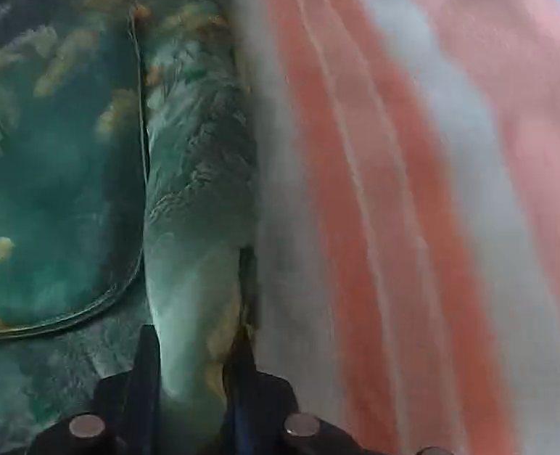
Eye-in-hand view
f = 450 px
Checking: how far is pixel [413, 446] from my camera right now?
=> 118 mm
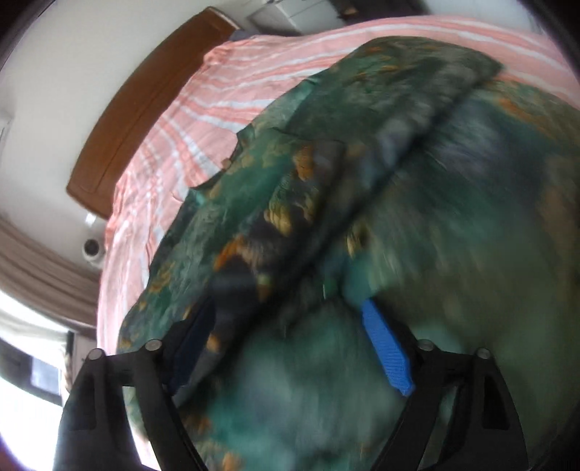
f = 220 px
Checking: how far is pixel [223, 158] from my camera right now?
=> 393 mm
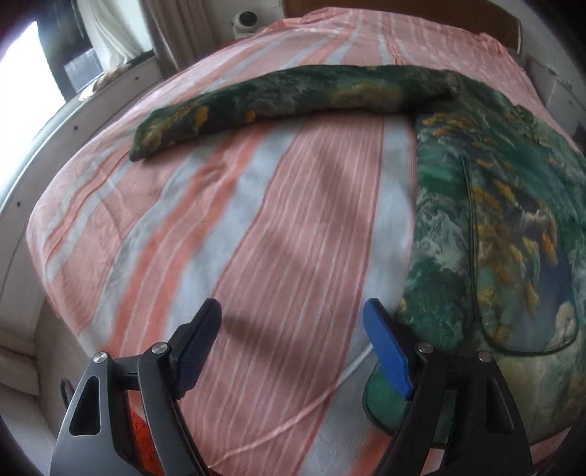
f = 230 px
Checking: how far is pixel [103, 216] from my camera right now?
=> 163 mm
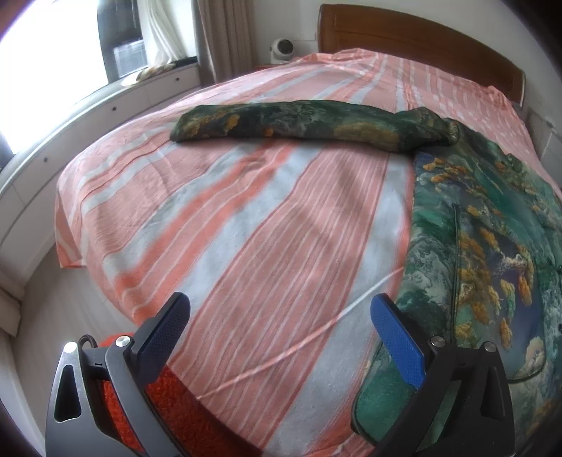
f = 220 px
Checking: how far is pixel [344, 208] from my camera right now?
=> 175 mm
